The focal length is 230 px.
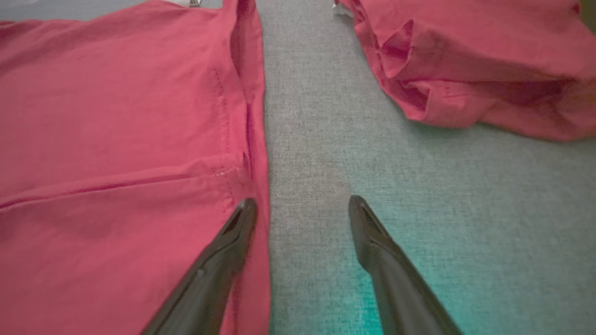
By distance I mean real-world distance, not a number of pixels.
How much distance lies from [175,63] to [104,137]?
0.07 metres

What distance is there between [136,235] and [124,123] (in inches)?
2.80

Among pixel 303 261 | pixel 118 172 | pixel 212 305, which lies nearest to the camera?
pixel 212 305

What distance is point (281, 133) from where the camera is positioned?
0.12m

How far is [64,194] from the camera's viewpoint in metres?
0.11

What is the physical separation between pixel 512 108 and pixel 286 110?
12.5 cm

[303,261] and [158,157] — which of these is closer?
[303,261]

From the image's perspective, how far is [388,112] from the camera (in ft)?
0.42

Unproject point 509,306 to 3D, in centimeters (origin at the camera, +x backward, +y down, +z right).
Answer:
(-8.7, 4.8, 8.3)

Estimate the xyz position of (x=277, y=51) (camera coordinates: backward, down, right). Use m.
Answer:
(-0.153, -0.090, -0.014)

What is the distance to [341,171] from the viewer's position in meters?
0.11

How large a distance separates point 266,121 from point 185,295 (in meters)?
0.09

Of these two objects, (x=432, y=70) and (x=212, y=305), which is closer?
(x=212, y=305)

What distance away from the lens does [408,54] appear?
123 mm

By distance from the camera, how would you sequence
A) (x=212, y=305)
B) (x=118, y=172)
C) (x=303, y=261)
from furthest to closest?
(x=118, y=172) > (x=303, y=261) > (x=212, y=305)

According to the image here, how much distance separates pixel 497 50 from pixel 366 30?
0.07 m

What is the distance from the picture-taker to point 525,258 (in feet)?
0.31

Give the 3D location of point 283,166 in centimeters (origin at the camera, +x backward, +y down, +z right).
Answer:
(-11.2, -0.9, -0.7)

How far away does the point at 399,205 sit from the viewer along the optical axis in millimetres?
105

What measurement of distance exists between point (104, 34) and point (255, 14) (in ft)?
0.37

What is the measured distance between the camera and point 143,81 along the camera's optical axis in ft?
0.47

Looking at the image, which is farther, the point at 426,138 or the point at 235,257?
the point at 426,138

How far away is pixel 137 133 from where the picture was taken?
0.13 metres
